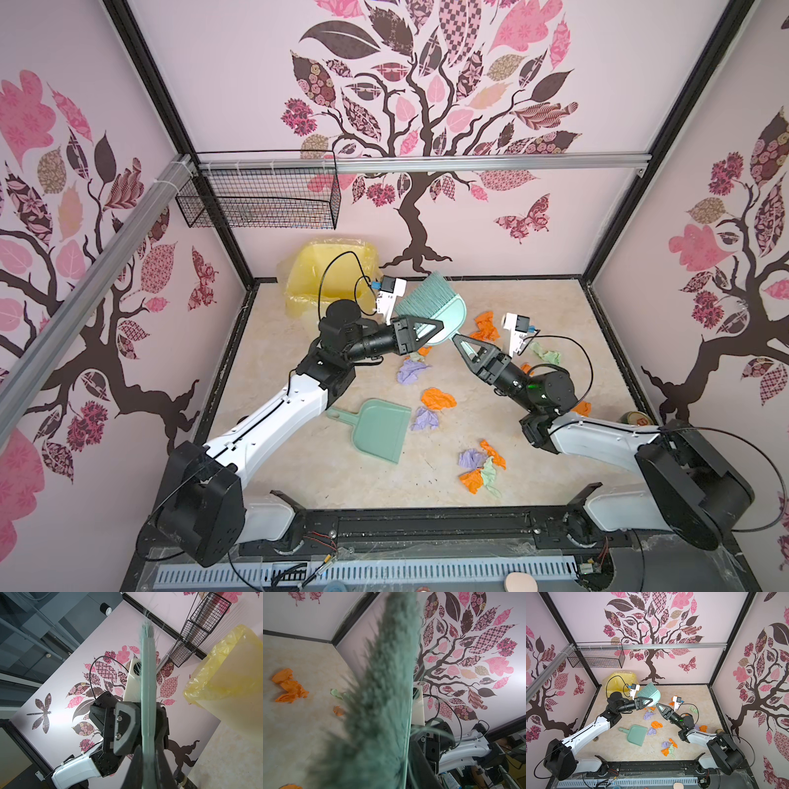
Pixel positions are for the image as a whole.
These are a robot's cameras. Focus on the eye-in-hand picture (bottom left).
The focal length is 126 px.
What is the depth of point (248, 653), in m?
0.285
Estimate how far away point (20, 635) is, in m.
1.704
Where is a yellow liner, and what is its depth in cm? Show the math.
Position in the image: (213, 676)
Edge pixels: (214, 646), (241, 695)
Span in pixels = sqrt((241 - 214)^2 + (695 - 646)^2) = 56 px
Real span ≈ 12.7 cm
Depth = focal length * real span / span in pixels = 126 * 12.7 / 56 = 28.6 cm
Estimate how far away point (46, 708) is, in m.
0.738
